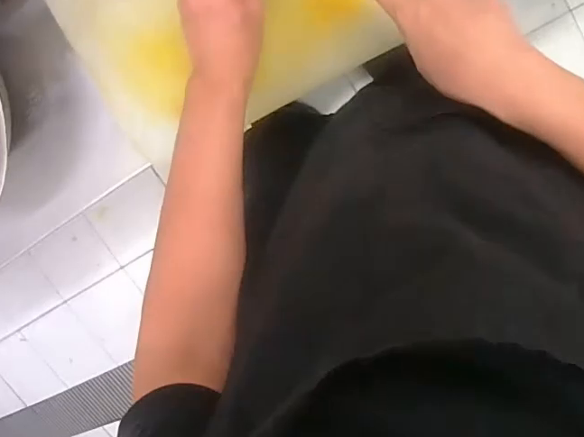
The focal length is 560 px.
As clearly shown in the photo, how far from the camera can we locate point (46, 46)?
1.913ft

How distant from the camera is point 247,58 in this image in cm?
46.7

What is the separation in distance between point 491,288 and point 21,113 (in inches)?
24.37

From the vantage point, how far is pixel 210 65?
45.9 cm

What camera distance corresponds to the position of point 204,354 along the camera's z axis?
0.395 m

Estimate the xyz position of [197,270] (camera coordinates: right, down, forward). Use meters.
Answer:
(-0.072, 0.040, 0.424)

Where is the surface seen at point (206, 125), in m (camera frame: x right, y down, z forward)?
(-0.072, -0.078, 0.459)

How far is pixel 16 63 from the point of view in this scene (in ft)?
1.994

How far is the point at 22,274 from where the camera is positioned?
1.840 metres

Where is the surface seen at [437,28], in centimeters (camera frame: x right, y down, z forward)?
(10.6, -13.9, 38.1)

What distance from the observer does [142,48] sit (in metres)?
0.541

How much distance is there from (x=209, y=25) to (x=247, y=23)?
3.4 centimetres

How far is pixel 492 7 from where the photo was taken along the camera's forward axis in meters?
0.378

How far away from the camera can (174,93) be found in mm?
560
